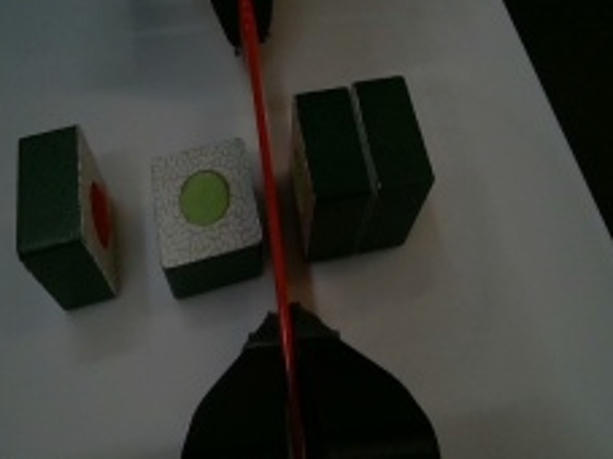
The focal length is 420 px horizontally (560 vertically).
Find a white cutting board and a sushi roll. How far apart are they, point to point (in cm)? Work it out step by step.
White cutting board: at (484, 430), depth ≈ 14.0 cm
Sushi roll: at (203, 209), depth ≈ 14.0 cm
Gap across the image ≈ 11.0 cm
Depth gap = 14.0 − 14.0 = 0.0 cm
Total distance = √(gap across the image² + depth gap²) = √(11.0² + 0.0²) = 11.0 cm
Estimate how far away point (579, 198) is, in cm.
16.9
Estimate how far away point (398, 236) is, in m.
0.153
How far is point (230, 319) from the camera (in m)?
0.153
